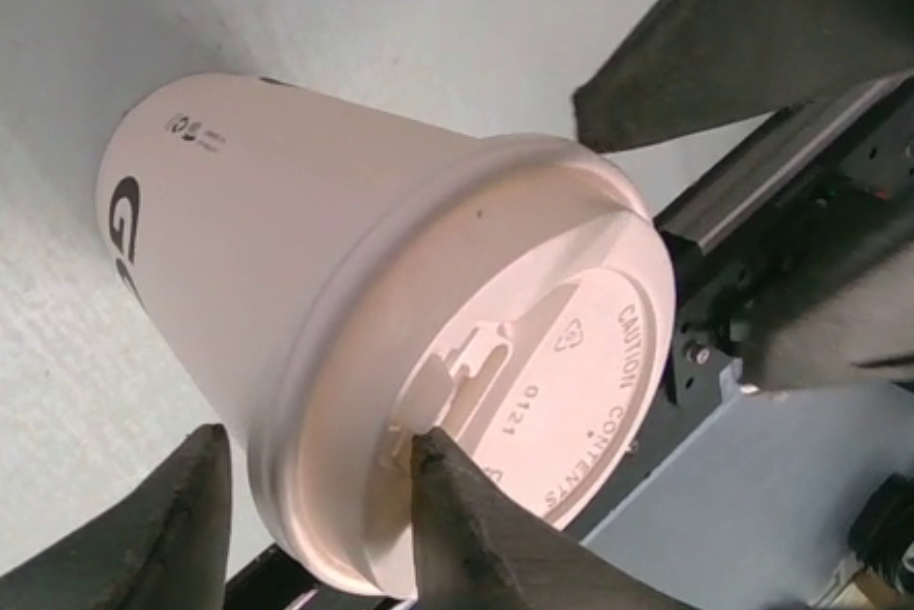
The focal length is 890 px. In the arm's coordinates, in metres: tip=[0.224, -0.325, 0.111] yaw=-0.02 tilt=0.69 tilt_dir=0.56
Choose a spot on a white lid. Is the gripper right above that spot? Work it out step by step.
White lid: at (501, 338)
Going straight down, the gripper lands at: (166, 308)
Offset right in the picture: about 0.022 m
Offset up in the picture: about 0.021 m (measured in the arm's xy plane; from this camera angle, the point appears below the landing spot)
Picture right, in the arm's axes = (cos(yaw), sin(yaw)) = (cos(-0.02), sin(-0.02)) = (1.000, -0.020)
Picture up, in the arm's axes = (-sin(yaw), cos(yaw)) = (0.020, 1.000)
Move = offset right * picture right + offset up * picture up = 0.022 * (1.000, -0.020) + 0.021 * (0.020, 1.000) = (0.022, 0.021) m
Goal = tip + move = (0.224, -0.325) + (0.022, 0.021) = (0.246, -0.304) m
Distance to move = sqrt(0.022^2 + 0.021^2) = 0.030 m
Lined up (within 0.02 m)? 0.030 >= 0.02, so no
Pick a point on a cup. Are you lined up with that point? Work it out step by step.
Cup: at (398, 276)
Going straight down, the gripper lands at: (166, 308)
Offset right in the picture: about 0.006 m
Offset up in the picture: about 0.034 m
Picture right, in the arm's axes = (cos(yaw), sin(yaw)) = (cos(-0.02), sin(-0.02)) = (1.000, -0.020)
Picture up, in the arm's axes = (-sin(yaw), cos(yaw)) = (0.020, 1.000)
Move = offset right * picture right + offset up * picture up = 0.006 * (1.000, -0.020) + 0.034 * (0.020, 1.000) = (0.007, 0.034) m
Goal = tip + move = (0.224, -0.325) + (0.007, 0.034) = (0.231, -0.291) m
Distance to move = sqrt(0.007^2 + 0.034^2) = 0.035 m
Lined up (within 0.02 m)? 0.035 >= 0.02, so no
